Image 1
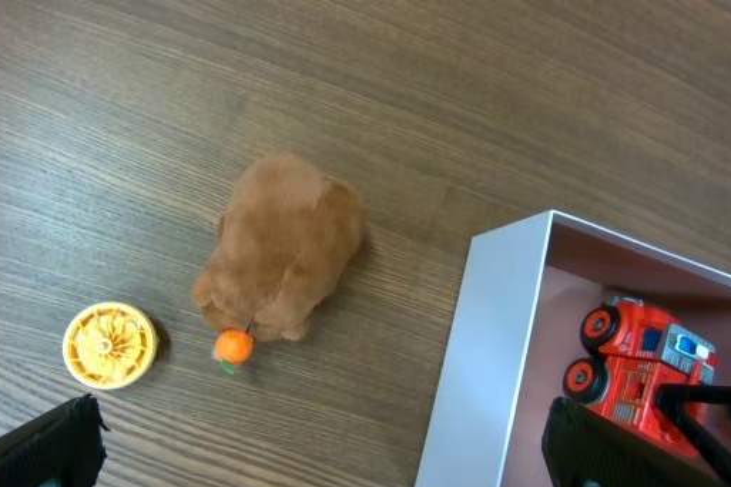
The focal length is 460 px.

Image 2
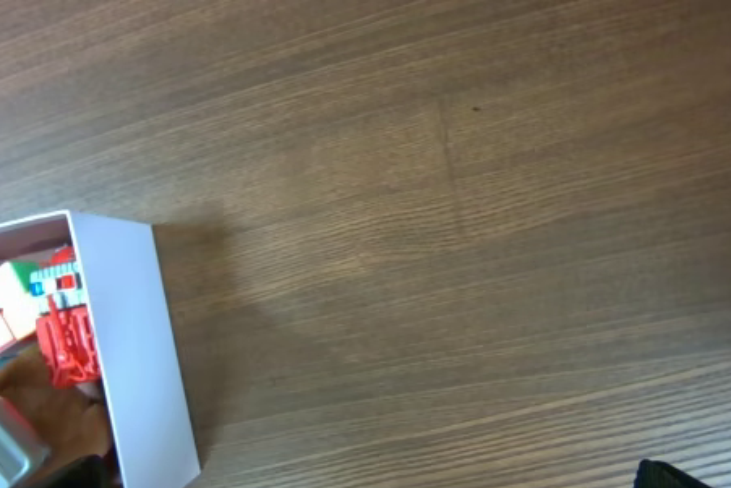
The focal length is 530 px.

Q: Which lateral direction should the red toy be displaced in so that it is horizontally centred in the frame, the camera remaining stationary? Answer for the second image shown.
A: right
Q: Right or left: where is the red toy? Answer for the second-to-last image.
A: right
